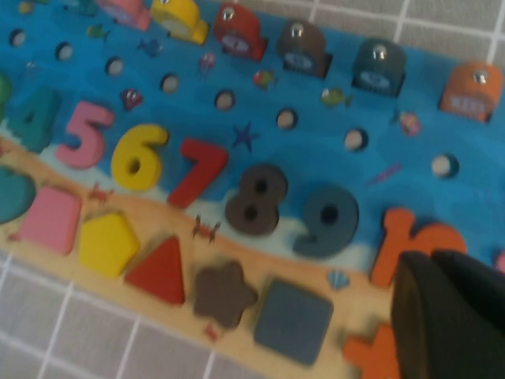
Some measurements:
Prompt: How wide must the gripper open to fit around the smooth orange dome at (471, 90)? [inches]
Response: Roughly 0.9 inches.

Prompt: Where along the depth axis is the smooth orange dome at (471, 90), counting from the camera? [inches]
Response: Roughly 8.3 inches.

